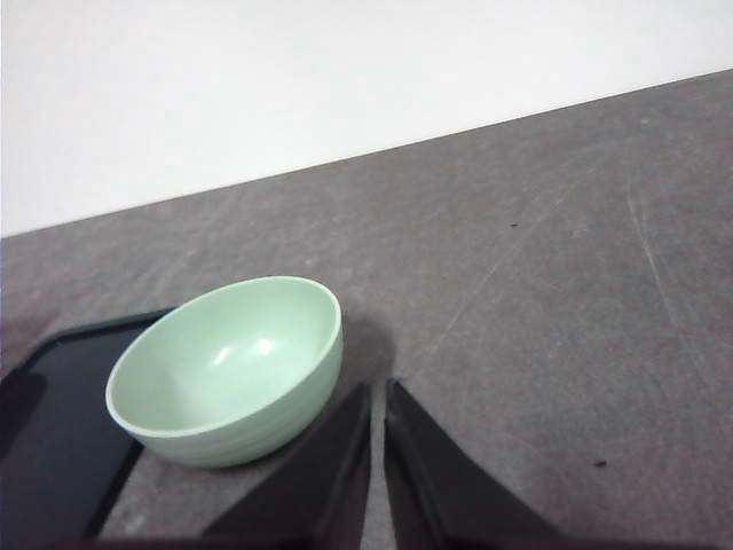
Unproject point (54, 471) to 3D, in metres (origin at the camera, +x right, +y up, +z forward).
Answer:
(-0.199, -0.123, 0.322)

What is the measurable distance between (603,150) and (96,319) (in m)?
0.530

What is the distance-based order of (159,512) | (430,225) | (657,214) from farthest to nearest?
(430,225), (657,214), (159,512)

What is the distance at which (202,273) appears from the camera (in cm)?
52.5

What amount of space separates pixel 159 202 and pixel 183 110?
5.69 inches

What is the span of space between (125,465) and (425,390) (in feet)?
0.610

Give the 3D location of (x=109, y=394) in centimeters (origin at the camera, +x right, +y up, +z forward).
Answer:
(-14.5, -6.6, 28.3)

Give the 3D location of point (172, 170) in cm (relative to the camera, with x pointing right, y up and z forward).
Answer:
(-29.4, 14.9, 75.0)

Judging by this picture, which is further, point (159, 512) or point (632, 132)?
point (632, 132)

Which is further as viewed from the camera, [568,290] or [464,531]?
[568,290]

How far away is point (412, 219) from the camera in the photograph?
20.12 inches

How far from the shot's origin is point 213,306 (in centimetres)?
36.0

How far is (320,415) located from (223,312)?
10.5 cm

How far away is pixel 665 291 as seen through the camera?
330 millimetres

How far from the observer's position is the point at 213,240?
0.593 metres

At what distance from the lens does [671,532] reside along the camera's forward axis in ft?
0.683

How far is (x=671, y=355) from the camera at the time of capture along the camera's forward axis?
0.935 feet

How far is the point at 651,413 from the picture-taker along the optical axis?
25.8cm

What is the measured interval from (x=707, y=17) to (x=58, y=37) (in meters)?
0.806

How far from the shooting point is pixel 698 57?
649 mm

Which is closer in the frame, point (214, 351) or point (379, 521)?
point (379, 521)

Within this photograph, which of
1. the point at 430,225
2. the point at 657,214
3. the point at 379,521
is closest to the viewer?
the point at 379,521

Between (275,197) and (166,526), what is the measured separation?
0.452 m
